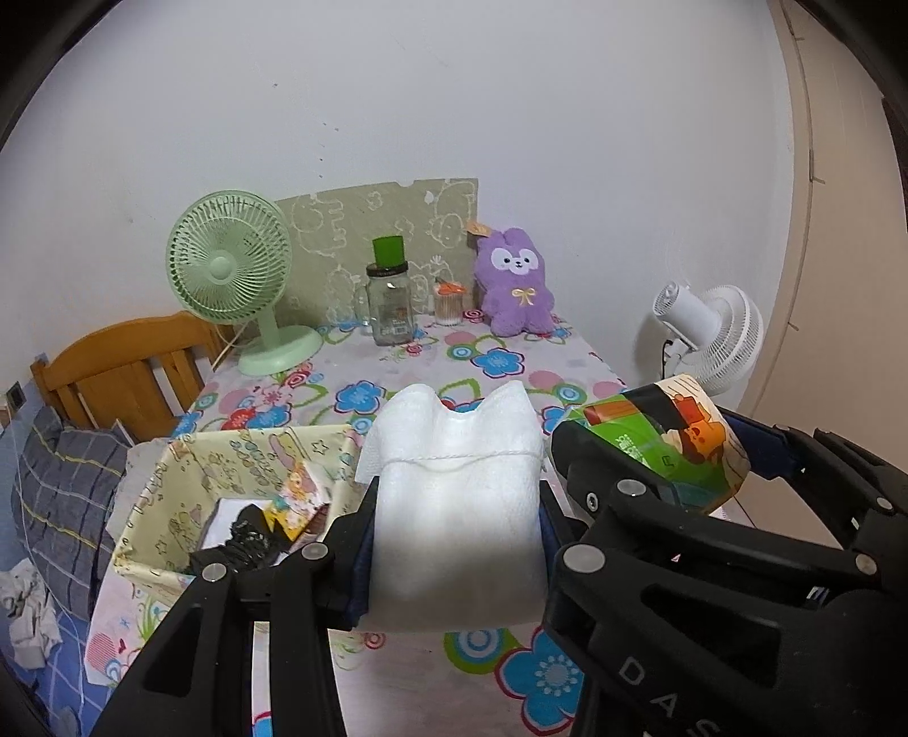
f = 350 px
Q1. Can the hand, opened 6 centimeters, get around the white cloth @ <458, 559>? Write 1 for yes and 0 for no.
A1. 1

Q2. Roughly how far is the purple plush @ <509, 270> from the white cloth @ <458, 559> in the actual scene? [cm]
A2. 59.1

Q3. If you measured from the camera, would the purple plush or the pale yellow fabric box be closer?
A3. pale yellow fabric box

